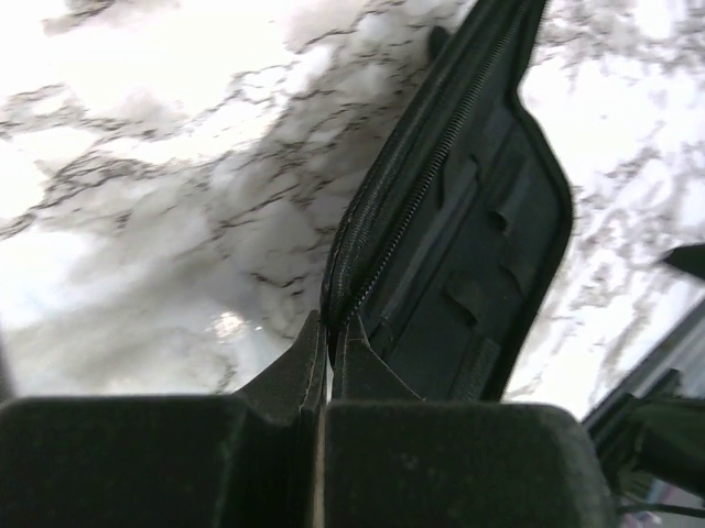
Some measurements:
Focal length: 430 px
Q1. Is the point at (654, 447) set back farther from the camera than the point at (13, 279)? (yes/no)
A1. Yes

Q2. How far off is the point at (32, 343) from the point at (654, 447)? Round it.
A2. Approximately 52 centimeters

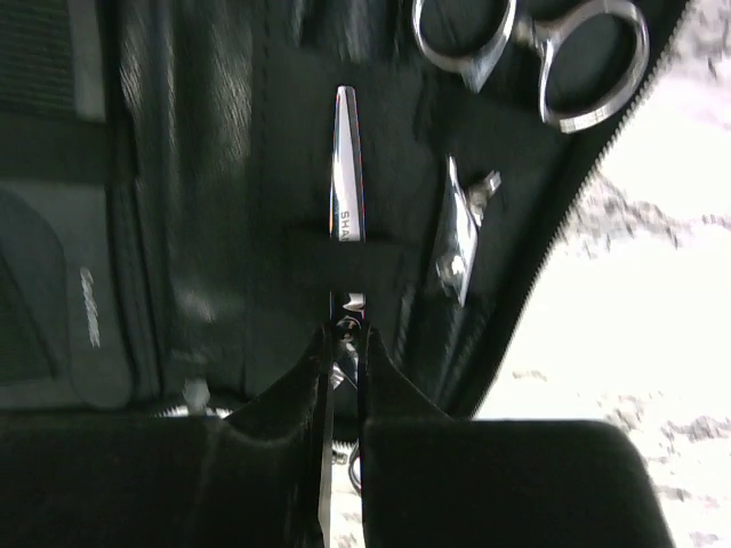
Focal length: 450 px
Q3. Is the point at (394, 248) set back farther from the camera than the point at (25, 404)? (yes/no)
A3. No

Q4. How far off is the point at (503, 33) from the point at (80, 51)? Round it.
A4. Approximately 10 centimeters

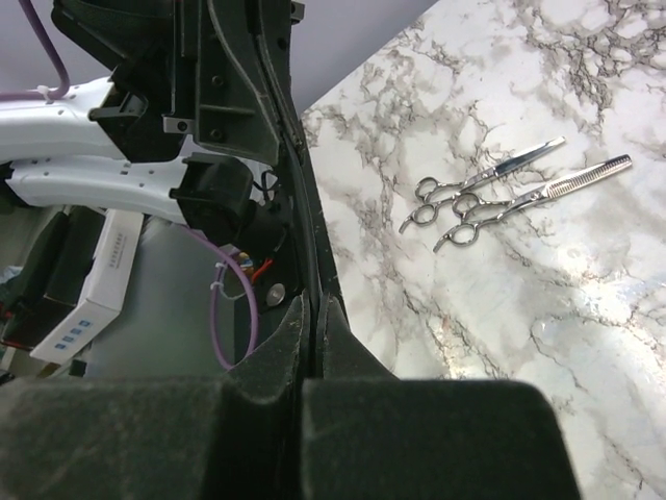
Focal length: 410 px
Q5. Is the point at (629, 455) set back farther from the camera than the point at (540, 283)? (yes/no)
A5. No

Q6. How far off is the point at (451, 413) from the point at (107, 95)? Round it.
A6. Approximately 41 centimeters

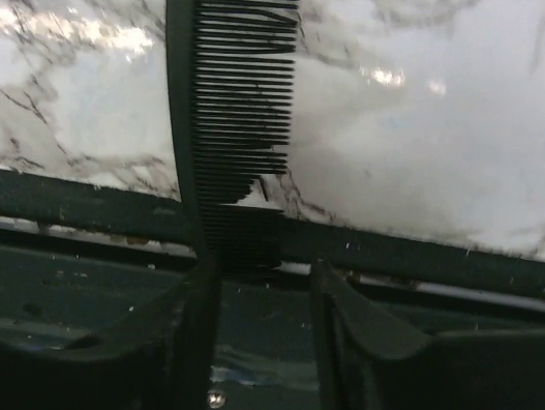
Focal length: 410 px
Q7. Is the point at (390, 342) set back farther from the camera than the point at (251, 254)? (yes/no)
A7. No

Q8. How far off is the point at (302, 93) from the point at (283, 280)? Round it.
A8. Approximately 8 centimeters

